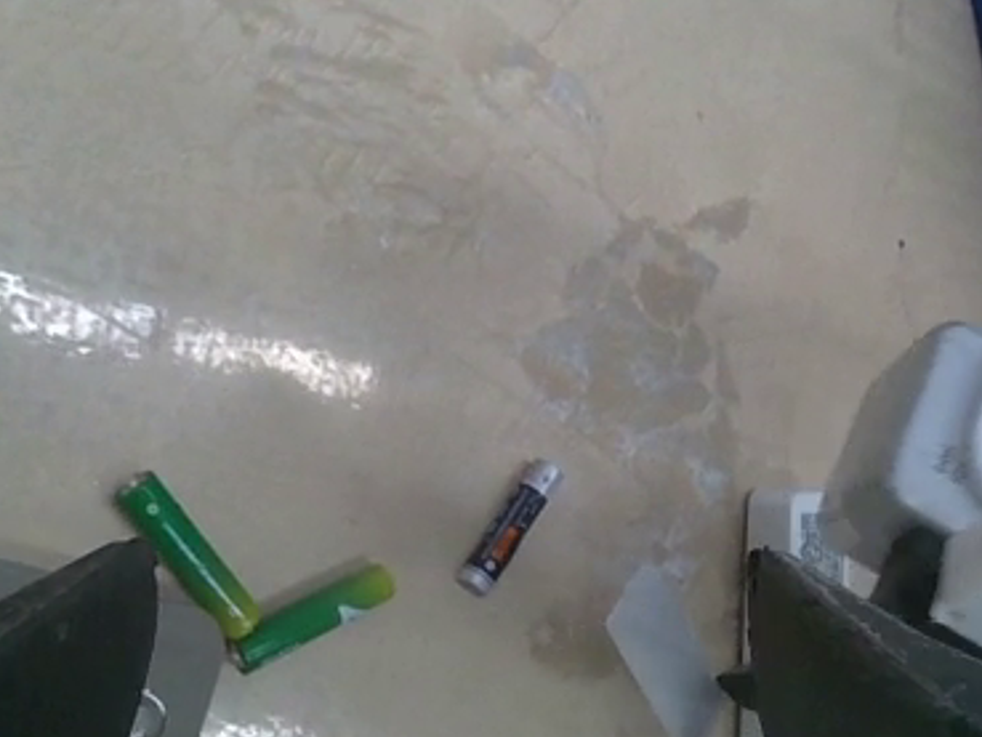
What is the projected distance from the fingertips to the dark battery along the approach direction (inches)? Round it. Just the number. Answer: 3
Would you say the dark battery is left or right of the gripper? Answer: right
